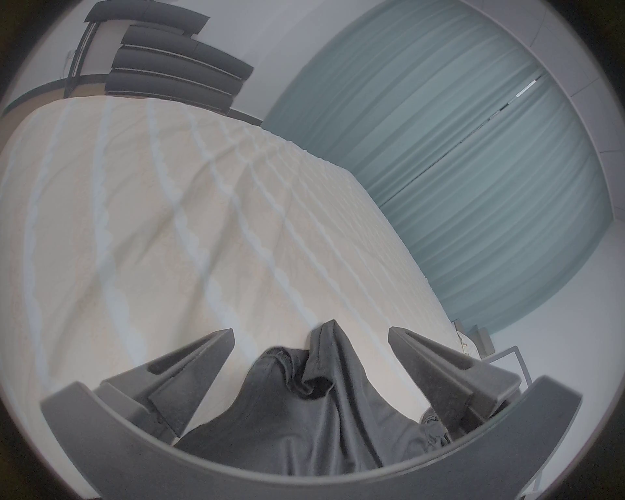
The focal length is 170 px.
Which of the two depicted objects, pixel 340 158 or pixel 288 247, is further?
pixel 340 158

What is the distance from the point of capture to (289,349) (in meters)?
0.141

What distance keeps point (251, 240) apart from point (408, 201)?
1350mm

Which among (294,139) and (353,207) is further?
(294,139)

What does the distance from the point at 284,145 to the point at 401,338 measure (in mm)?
560

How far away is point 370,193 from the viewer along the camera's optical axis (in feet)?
4.315

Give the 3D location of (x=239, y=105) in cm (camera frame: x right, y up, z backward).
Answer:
(-73.9, 148.1, -131.9)

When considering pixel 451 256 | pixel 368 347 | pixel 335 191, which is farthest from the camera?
pixel 451 256

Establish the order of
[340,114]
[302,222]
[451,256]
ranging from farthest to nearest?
1. [340,114]
2. [451,256]
3. [302,222]

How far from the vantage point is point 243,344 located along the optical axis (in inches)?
4.69

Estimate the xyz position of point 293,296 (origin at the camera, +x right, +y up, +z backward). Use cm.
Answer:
(-2.1, -5.2, -18.5)

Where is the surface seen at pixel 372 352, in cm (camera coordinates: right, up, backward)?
(9.1, -15.4, -22.1)

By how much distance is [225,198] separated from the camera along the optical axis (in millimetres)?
188

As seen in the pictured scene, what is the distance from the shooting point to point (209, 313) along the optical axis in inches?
4.49

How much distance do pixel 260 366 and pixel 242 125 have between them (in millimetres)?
479

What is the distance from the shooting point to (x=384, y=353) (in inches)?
9.45

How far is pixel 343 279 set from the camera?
0.275 m

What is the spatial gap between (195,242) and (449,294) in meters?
1.701

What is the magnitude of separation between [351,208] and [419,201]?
3.092 feet

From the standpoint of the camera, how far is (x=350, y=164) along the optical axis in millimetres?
1326

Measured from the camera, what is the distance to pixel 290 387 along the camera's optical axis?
0.389 ft

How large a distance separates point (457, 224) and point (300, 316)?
1.448 metres

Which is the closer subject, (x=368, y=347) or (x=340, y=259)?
(x=368, y=347)
